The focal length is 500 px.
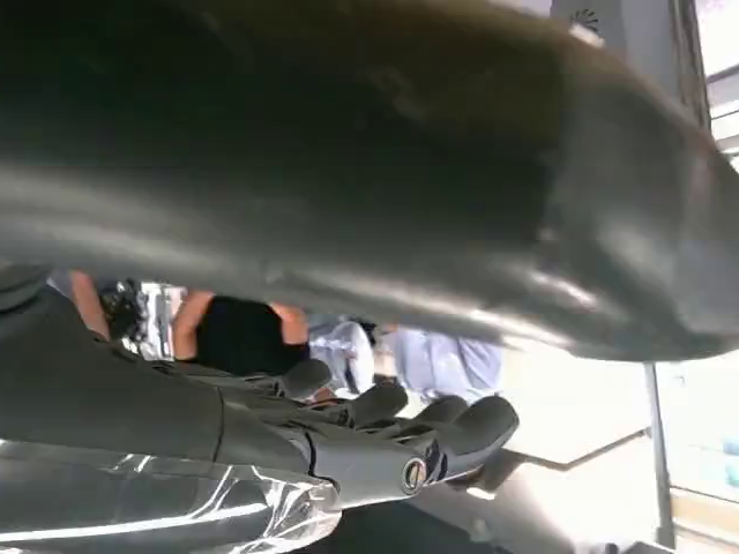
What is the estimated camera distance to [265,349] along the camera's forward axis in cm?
172.8

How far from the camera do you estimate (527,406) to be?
10.275 feet

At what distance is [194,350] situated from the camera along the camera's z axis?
173.8 centimetres

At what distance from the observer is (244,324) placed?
1.728 meters
